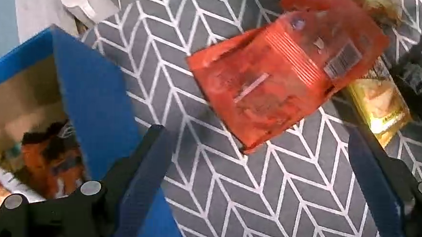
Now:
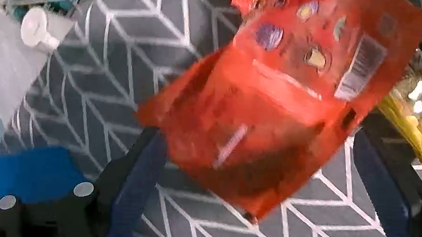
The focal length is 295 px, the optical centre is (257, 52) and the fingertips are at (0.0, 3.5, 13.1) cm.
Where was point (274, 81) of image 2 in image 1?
[293, 49]
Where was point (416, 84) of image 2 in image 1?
[376, 85]
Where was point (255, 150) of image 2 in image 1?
[267, 93]
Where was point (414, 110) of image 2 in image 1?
[371, 100]
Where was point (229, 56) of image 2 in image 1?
[270, 28]
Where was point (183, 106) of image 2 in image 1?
[226, 57]
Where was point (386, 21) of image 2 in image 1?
[365, 39]
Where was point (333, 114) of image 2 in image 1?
[320, 82]
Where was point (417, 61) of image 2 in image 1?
[380, 70]
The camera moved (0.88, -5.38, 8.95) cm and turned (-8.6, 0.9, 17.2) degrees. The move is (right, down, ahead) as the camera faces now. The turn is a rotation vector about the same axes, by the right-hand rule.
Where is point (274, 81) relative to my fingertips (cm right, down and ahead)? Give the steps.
Same point in image 1: (293, 49)
Lens distortion: small
Without the rotation = (293, 49) rotated by (8.6, -0.9, -17.2) degrees = (280, -5)
Parallax in y = -5 - 81 = -86 px
Pixels from centre = -5 - 52 = -57 px
Depth = (focal length × move down - pixels from centre × move ahead) / parallax = (295 × (-5.38) - (-57) × 8.95) / (-86) = (-1587.1 - (-510.15)) / (-86) = -1076.95 / (-86) = 12.5 cm
Right of the camera = (x - centre x) × depth / focal length = (274 - 257) × 12.5 / 295 = 0.7 cm
Down from the camera = (y - centre y) × depth / focal length = (81 - 52) × 12.5 / 295 = 1.2 cm
From the fingertips = (right, down, depth) - fingertips = (0.7, 1.2, 12.5) - (0.0, 3.5, 13.1) = (0.7, -2.3, -0.6) cm
Would the fingertips close on that exact spot? no
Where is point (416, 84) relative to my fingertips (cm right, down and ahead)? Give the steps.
Same point in image 1: (376, 85)
Lens distortion: large, but it has little effect on this depth
Without the rotation = (376, 85) rotated by (8.6, -0.9, -17.2) degrees = (369, 5)
Parallax in y = 5 - 84 = -79 px
Pixels from centre = 5 - 52 = -47 px
Depth = (focal length × move down - pixels from centre × move ahead) / parallax = (295 × (-5.38) - (-47) × 8.95) / (-79) = (-1587.1 - (-420.65)) / (-79) = -1166.45 / (-79) = 14.8 cm
Right of the camera ≈ 8.9 cm
Down from the camera ≈ 1.8 cm
From the fingertips = (right, down, depth) - fingertips = (8.9, 1.8, 14.8) - (0.0, 3.5, 13.1) = (8.9, -1.7, 1.7) cm
Would the fingertips close on that exact spot? no
